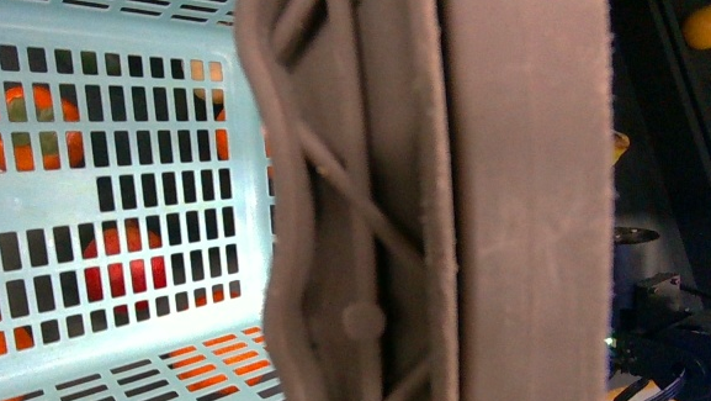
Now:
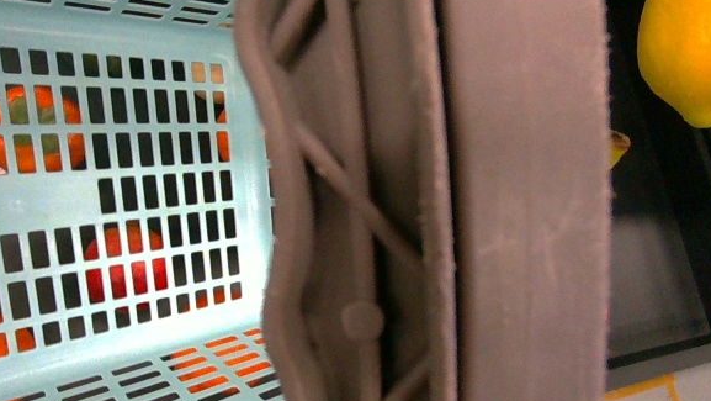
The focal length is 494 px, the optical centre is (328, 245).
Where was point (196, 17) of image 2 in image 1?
[195, 15]
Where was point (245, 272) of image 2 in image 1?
[244, 270]
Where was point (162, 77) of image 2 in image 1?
[160, 75]
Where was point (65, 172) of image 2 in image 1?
[64, 170]
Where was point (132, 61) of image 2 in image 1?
[131, 58]
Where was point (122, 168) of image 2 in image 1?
[121, 166]
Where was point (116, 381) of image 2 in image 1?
[115, 380]
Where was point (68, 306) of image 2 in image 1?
[66, 304]
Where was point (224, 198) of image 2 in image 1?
[223, 196]
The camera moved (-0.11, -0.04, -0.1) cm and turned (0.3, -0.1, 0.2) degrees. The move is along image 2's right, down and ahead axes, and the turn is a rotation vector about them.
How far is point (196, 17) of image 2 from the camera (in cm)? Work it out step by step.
Same point in image 1: (195, 15)
Lens distortion: small
Corrected for the turn = (195, 15) rotated by (-0.3, 0.1, -0.2) degrees = (195, 19)
Shift in y = 19 - 17 = 2 px, too small to triangulate
Depth: about 27.1 cm
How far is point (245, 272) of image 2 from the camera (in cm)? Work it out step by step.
Same point in image 1: (244, 270)
Lens distortion: small
Corrected for the turn = (244, 270) rotated by (-0.3, 0.1, -0.2) degrees = (245, 273)
Shift in y = 273 - 272 = 1 px, too small to triangulate
Depth: about 32.7 cm
